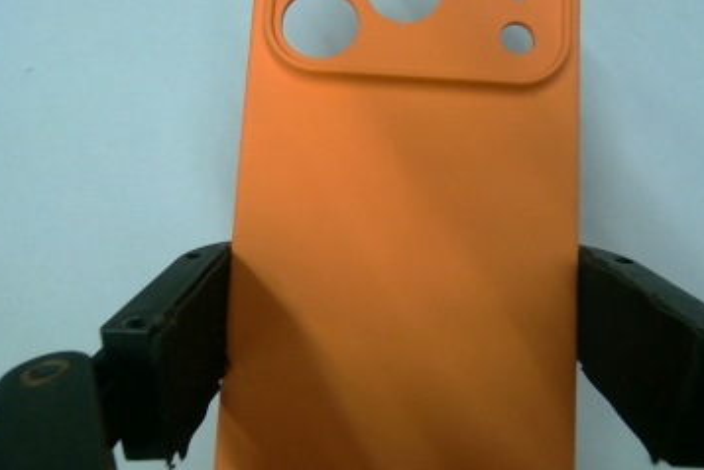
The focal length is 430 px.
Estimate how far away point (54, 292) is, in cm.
13.6
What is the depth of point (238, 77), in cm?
14.4
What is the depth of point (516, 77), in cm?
8.3
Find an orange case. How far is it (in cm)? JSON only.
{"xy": [402, 313], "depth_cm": 7.9}
